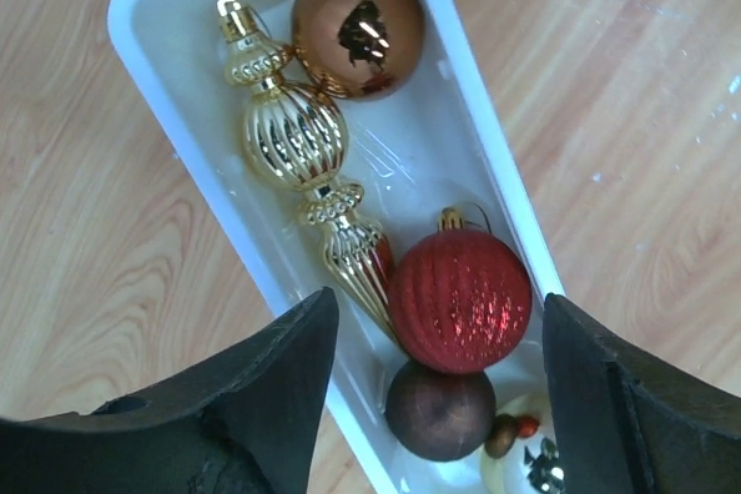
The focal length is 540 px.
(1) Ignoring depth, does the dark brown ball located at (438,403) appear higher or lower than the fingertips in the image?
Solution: lower
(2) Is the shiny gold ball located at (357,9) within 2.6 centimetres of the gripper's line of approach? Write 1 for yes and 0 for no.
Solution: 0
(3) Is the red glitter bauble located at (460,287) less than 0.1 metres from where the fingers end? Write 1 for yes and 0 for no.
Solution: 1
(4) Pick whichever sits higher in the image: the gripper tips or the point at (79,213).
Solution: the point at (79,213)
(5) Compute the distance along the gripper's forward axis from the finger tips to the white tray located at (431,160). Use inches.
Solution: 3.6 inches
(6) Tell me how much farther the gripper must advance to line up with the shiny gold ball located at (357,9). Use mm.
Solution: 90 millimetres
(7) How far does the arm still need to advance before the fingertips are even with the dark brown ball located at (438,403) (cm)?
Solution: 0.7 centimetres
